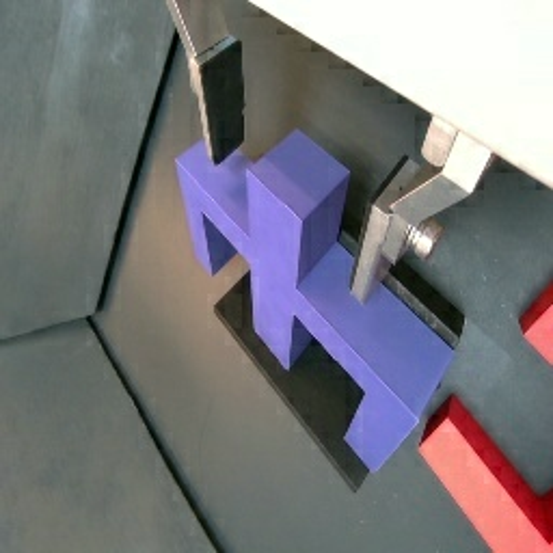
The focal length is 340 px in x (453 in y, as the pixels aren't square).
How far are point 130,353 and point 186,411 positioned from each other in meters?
0.09

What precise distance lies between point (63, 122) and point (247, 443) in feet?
0.84

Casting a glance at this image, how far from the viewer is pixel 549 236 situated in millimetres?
160

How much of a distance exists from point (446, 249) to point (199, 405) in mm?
213

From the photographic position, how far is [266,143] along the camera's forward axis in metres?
0.24

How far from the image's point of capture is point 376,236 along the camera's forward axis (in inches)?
4.60

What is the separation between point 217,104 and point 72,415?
0.969 feet

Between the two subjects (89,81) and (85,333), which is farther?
(85,333)

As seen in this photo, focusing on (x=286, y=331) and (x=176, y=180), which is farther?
(x=176, y=180)

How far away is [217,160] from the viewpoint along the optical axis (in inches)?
6.59

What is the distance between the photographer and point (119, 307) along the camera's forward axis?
13.61 inches

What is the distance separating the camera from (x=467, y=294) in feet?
0.59

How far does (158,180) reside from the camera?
30.4 cm

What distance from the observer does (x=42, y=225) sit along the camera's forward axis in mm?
316

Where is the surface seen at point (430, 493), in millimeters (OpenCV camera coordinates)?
(93, 95, 194)

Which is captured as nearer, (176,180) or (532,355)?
(532,355)

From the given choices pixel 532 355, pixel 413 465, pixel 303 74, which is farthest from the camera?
pixel 303 74

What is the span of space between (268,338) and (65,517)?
9.42 inches

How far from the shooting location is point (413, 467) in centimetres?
19.8

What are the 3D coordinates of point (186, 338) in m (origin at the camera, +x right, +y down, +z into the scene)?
(-0.073, 0.041, 0.295)

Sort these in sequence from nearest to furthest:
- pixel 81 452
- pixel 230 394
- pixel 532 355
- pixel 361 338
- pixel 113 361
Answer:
pixel 361 338
pixel 532 355
pixel 230 394
pixel 81 452
pixel 113 361

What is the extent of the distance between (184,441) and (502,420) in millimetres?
244

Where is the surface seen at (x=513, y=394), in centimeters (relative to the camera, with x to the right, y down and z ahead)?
(12.4, 4.5, 17.0)
